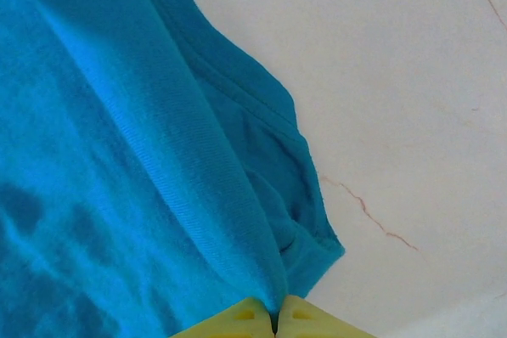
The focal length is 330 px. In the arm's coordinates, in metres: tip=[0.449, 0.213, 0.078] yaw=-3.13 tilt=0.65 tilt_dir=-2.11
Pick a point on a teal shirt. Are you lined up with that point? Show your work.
Teal shirt: pixel (102, 205)
Going straight down, the gripper lands at: (232, 286)
Error right in the picture ≈ -0.051 m
Error up in the picture ≈ 0.034 m
Picture right, in the arm's axes = (cos(yaw), sin(yaw)) = (cos(-3.13), sin(-3.13)) = (-1.000, -0.012)
Picture up, in the arm's axes = (-sin(yaw), cos(yaw)) = (0.012, -1.000)
Move = error right · picture right + error up · picture up = -0.051 · (-1.000, -0.012) + 0.034 · (0.012, -1.000) = (0.051, -0.033) m
Goal = tip + move = (0.449, 0.213) + (0.051, -0.033) = (0.500, 0.180) m
Distance to move = √(0.051² + (-0.033)²) = 0.061 m
Lined up (within 0.02 m)? 0.061 ≥ 0.02, so no
